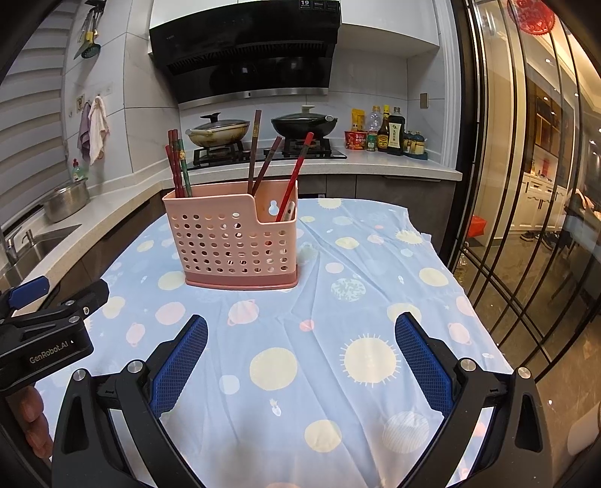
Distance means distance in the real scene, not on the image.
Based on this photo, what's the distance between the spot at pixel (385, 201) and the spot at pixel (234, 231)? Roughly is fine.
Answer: Approximately 788 mm.
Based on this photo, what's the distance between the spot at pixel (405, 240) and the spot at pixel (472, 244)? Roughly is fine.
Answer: Approximately 1027 mm.
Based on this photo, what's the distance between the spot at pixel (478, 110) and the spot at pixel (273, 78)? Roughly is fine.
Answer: Approximately 1061 mm.
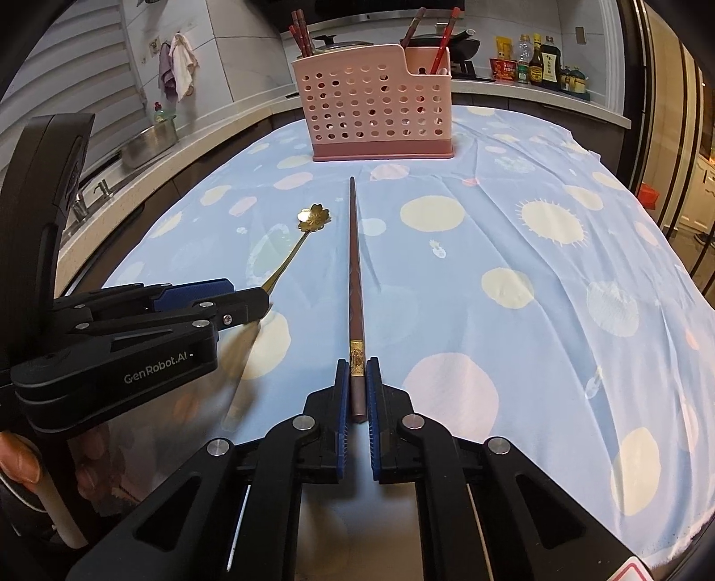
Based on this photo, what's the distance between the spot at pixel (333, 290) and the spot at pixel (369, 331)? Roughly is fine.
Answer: Approximately 39 mm.
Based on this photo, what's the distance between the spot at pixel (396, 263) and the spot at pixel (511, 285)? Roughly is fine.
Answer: Approximately 73 mm.
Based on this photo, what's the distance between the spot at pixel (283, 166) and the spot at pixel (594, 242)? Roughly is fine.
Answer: Approximately 374 mm.
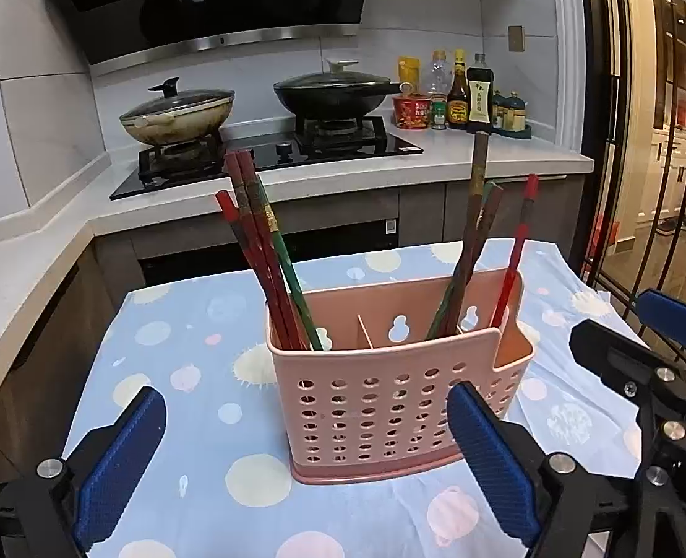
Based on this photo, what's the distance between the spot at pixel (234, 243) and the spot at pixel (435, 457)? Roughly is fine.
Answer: Approximately 635 mm.
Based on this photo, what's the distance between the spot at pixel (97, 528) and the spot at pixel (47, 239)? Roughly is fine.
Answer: Approximately 752 mm.
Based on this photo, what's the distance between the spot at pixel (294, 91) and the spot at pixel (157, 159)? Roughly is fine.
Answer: Approximately 405 mm.
